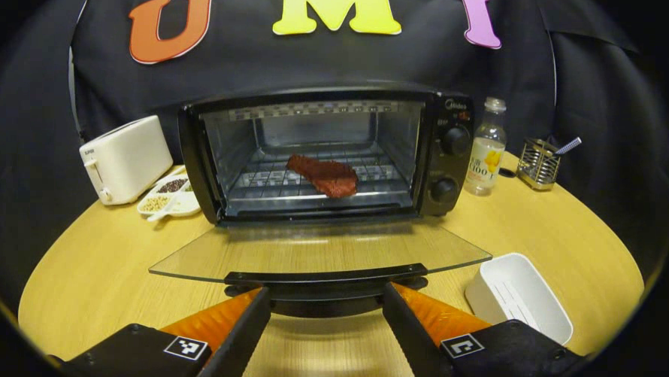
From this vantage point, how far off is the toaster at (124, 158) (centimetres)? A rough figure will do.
34
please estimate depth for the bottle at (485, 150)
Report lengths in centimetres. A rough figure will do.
33
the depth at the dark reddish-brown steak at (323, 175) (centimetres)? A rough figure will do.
31
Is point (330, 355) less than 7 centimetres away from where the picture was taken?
no
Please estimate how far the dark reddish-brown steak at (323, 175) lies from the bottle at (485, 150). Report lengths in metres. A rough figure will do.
0.26
